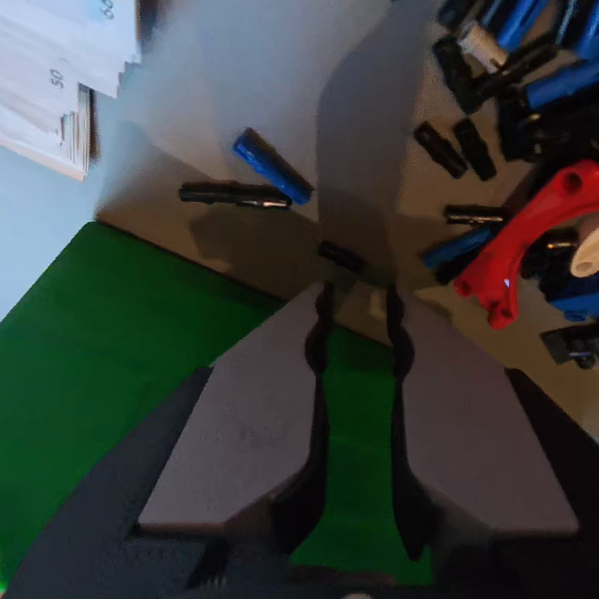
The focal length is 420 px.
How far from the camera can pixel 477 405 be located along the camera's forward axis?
0.259 feet

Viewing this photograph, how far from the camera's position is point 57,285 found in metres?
0.14

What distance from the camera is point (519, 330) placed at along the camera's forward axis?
0.16m

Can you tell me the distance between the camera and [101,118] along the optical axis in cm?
12.3

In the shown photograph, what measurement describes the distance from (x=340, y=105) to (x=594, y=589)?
0.344 ft

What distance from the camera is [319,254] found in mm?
146

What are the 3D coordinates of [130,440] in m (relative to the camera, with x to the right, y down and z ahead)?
(-0.029, 0.026, 0.081)

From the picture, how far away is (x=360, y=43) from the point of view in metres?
0.09

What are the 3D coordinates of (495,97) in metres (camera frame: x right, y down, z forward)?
(0.045, -0.045, 0.092)

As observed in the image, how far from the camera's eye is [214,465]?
74 millimetres

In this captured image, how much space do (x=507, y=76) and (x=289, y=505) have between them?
9.3 cm

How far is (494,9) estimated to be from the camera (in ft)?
0.25

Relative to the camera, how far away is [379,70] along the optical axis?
0.10 m

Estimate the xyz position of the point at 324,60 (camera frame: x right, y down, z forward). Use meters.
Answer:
(0.007, -0.052, 0.097)
